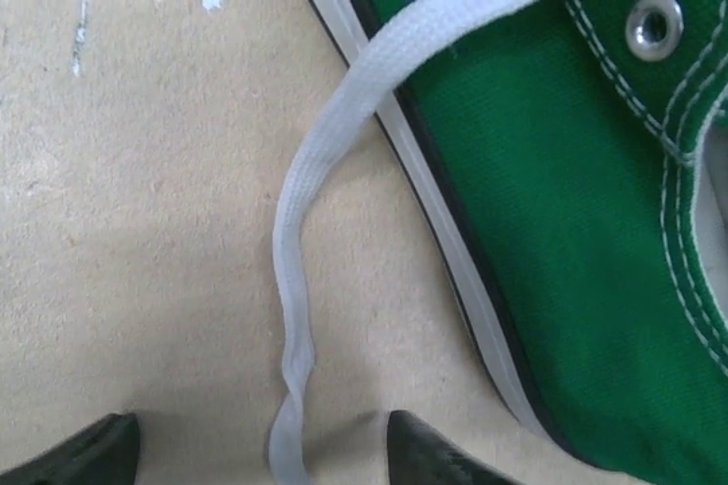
Must the metal eyelet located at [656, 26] travel right to line up horizontally with the gripper, which stays where it is? (yes/no) no
With the green canvas sneaker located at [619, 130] as the reference, is the metal eyelet down or up on screen? up
Right or left — which way should the gripper go to back away from the green canvas sneaker? left
